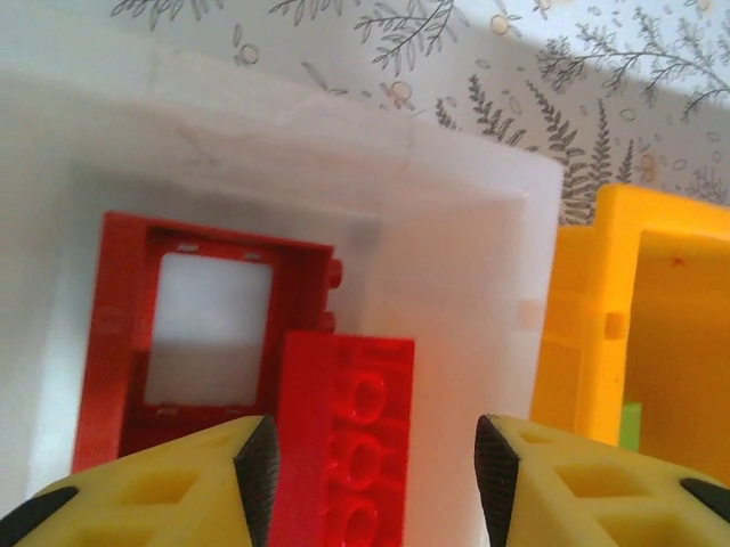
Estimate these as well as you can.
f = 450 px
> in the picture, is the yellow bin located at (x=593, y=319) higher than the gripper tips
Yes.
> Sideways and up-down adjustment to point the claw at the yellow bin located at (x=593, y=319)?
5.2 cm right / 1.5 cm up.
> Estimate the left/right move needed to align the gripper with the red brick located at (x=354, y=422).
0.5 cm left.
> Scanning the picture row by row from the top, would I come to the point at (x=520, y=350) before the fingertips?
Yes.
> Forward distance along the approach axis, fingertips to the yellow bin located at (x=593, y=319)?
Approximately 2.2 cm.
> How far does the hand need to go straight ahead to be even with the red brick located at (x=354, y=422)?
Approximately 1.2 cm.
